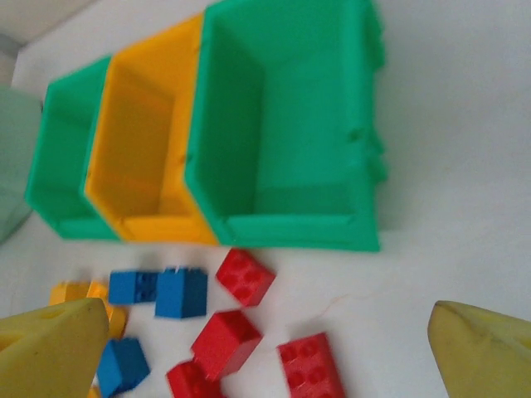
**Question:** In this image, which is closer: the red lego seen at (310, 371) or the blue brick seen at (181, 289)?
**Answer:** the red lego

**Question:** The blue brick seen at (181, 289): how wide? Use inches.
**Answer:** 1.6 inches

